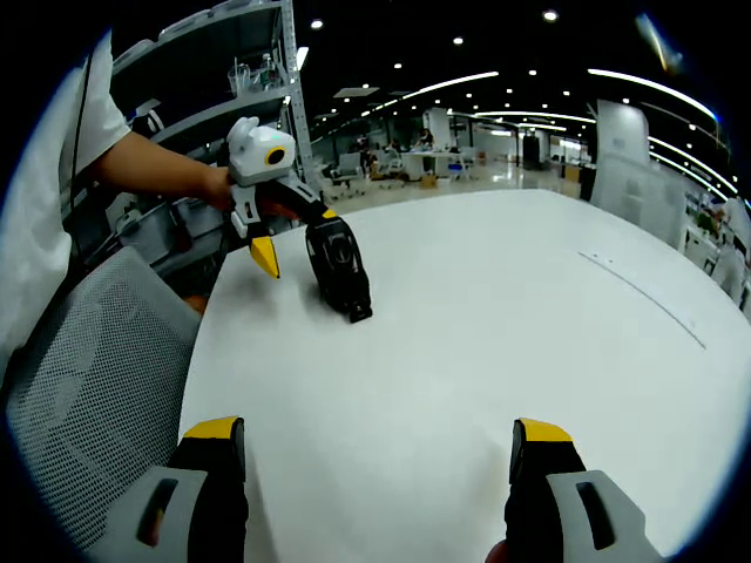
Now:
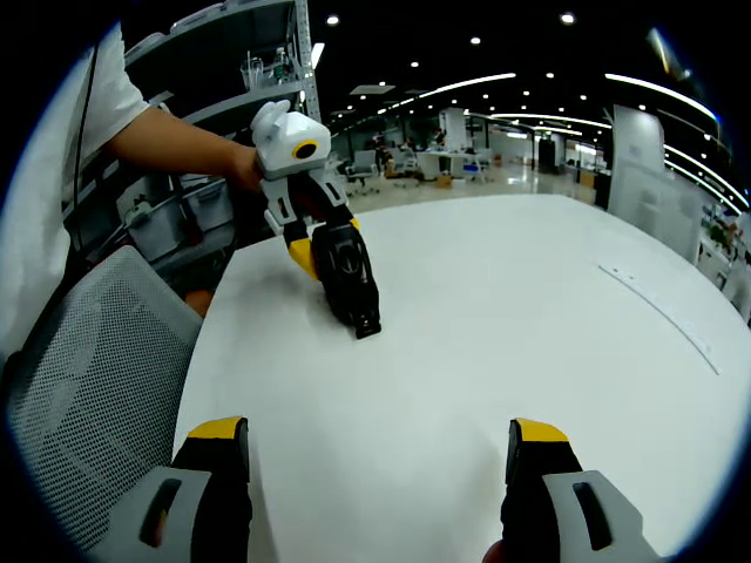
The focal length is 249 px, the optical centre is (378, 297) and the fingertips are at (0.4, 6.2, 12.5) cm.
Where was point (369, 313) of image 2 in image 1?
[361, 299]
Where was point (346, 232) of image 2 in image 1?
[338, 226]
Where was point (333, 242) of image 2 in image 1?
[326, 235]
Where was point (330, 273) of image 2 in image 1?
[324, 264]
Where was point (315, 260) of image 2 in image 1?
[309, 253]
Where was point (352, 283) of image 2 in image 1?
[344, 272]
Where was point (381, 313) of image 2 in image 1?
[372, 299]
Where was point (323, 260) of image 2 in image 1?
[317, 252]
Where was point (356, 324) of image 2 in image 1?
[349, 309]
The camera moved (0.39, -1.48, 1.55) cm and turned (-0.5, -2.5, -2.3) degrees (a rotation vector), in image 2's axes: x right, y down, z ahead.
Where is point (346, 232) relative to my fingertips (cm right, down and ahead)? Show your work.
Same point in image 1: (338, 226)
Lens distortion: small
Without the rotation = (338, 226) rotated by (0.5, 2.5, 2.3) degrees = (352, 223)
Disparity in y = 223 - 232 = -9 px, too small to triangulate
Depth ≈ 23.4 cm
Right of the camera ≈ -3.1 cm
Down from the camera ≈ -6.3 cm
From the fingertips = (right, down, depth) - fingertips = (-3.1, -6.3, 23.4) - (0.4, 6.2, 12.5) = (-3.5, -12.5, 10.9) cm
Is that point where the fingertips would close? no
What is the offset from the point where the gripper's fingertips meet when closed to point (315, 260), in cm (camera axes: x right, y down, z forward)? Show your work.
Same point in image 1: (309, 253)
Lens distortion: too large to triangulate
Depth ≈ 25.4 cm
Right of the camera ≈ -6.7 cm
Down from the camera ≈ -3.9 cm
From the fingertips = (right, down, depth) - fingertips = (-6.7, -3.9, 25.4) - (0.4, 6.2, 12.5) = (-7.1, -10.1, 12.9) cm
Is that point where the fingertips would close? no
